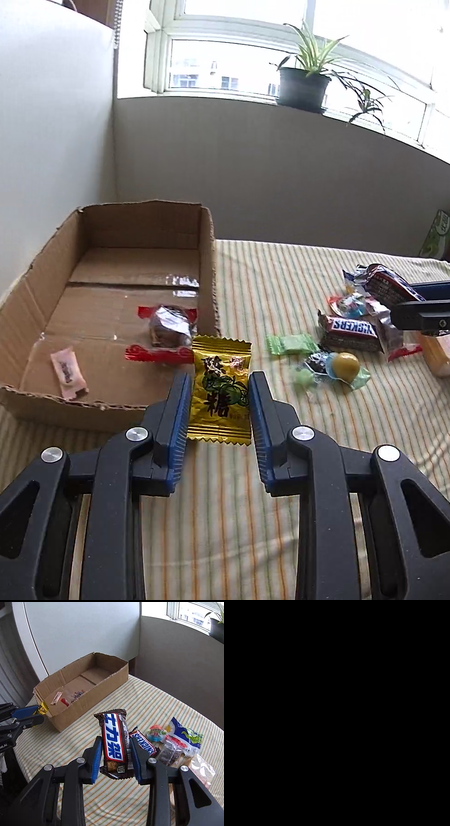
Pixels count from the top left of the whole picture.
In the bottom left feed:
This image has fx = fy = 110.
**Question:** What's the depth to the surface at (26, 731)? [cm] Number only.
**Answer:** 24.5

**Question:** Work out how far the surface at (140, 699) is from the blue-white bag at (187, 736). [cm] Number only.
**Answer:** 15.3

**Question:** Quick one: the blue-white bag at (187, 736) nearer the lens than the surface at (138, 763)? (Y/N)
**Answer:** N

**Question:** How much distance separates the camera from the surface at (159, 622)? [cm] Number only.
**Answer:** 42.5

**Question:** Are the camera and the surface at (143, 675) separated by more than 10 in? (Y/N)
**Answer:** Y

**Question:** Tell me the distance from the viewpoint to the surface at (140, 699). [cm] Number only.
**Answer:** 28.2

